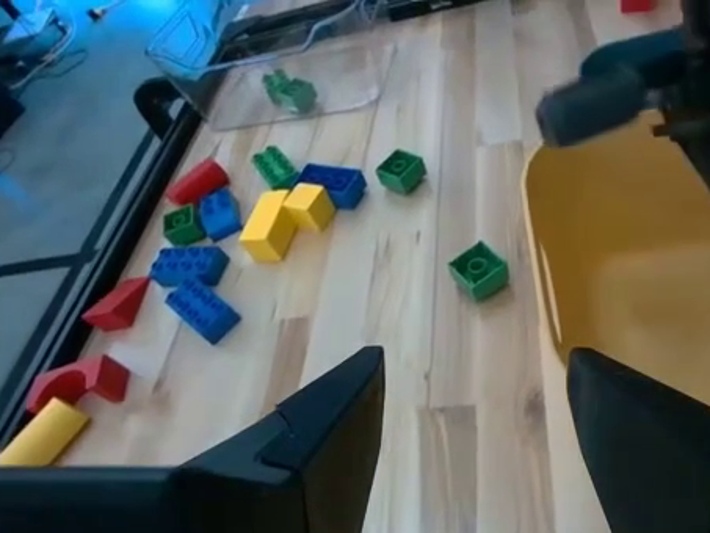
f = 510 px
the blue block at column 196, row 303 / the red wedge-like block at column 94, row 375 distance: 9.0 centimetres.
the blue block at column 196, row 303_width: 3.2 centimetres.
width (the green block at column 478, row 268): 3.7 centimetres.
